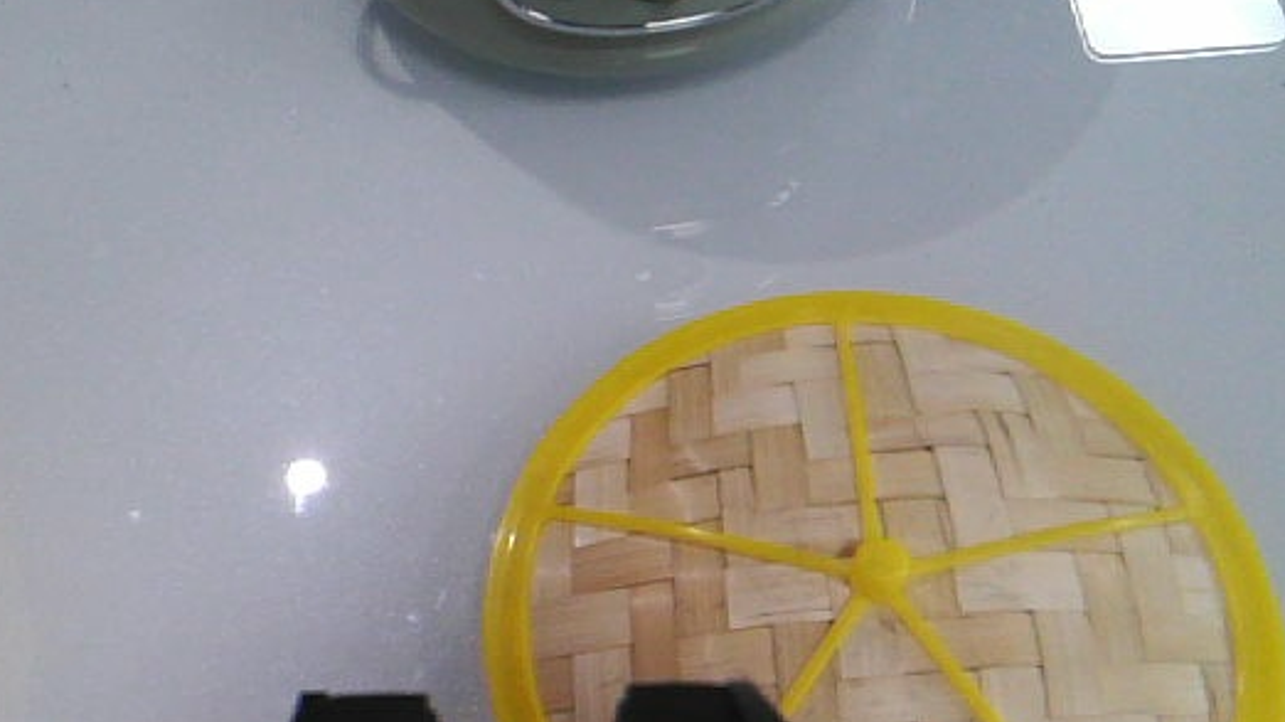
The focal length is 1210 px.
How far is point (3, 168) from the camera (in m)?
0.494
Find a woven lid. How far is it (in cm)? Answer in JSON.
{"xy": [892, 513], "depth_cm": 33.9}
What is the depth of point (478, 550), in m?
0.391
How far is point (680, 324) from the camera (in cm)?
42.5
